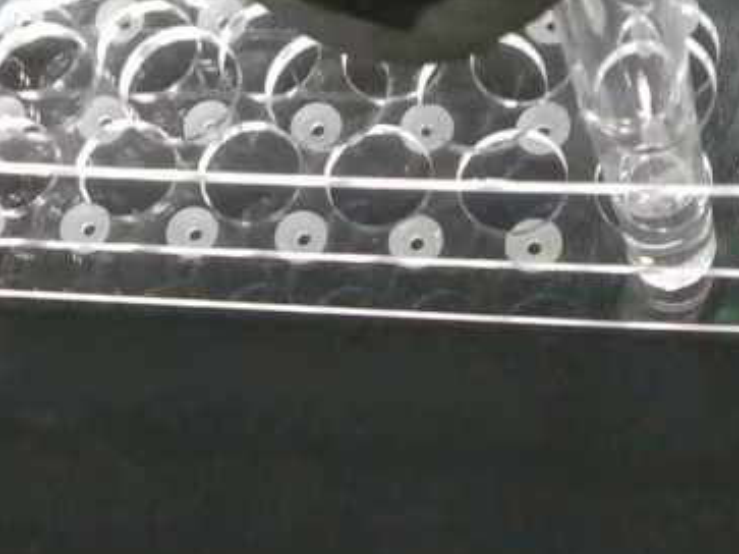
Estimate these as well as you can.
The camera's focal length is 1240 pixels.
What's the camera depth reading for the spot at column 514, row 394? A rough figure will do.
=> about 0.24 m
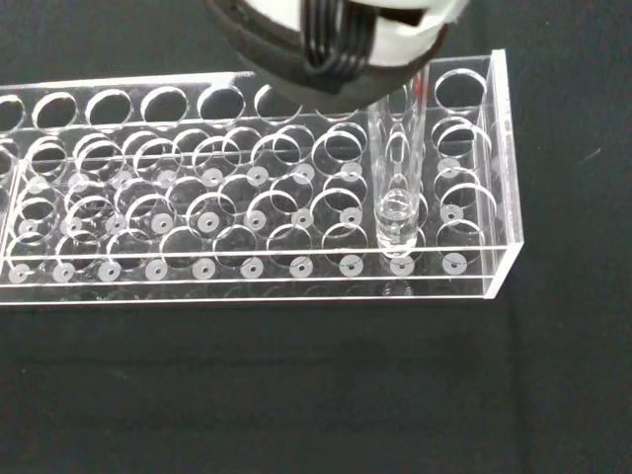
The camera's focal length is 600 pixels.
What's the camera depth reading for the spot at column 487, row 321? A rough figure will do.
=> about 0.27 m
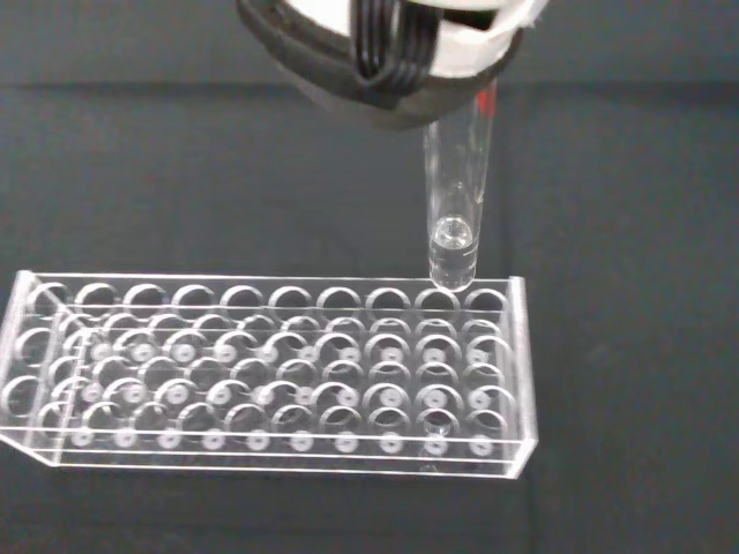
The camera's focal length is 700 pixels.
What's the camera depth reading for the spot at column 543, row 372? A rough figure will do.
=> about 0.40 m
